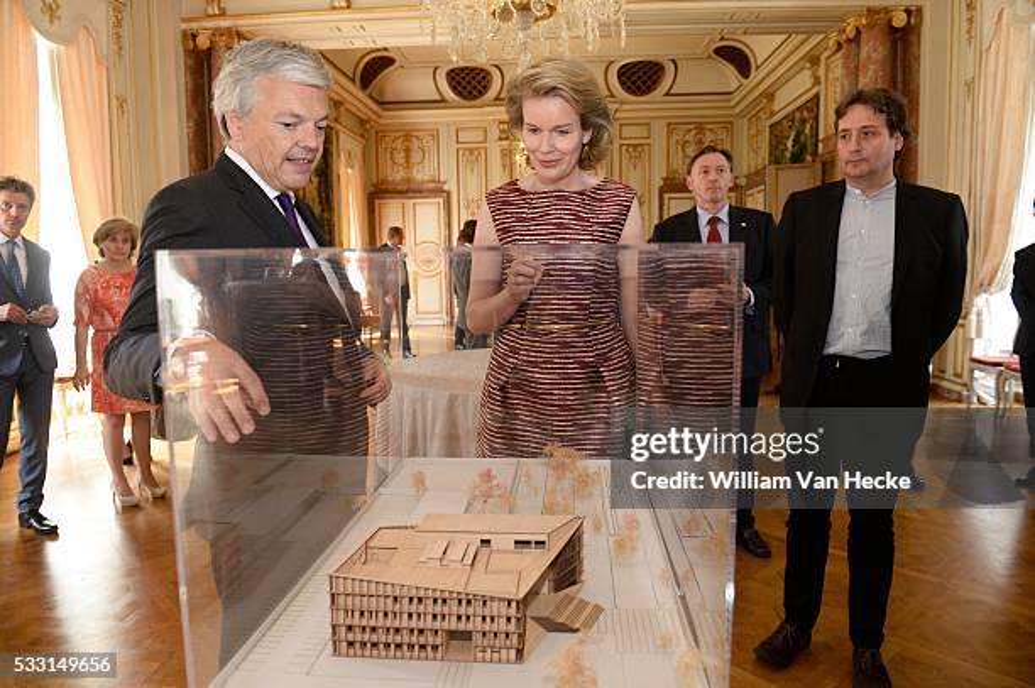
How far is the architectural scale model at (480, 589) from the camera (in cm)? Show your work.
Edge pixels: (329, 605), (600, 606)
Real span ≈ 30.3 cm
Span in pixels = √((600 − 329)² + (606 − 605)²) = 271 px
Focal length ≈ 790 px
Distance = focal length × real span ÷ span in pixels = 790 × 30.3 ÷ 271 = 88.3 cm
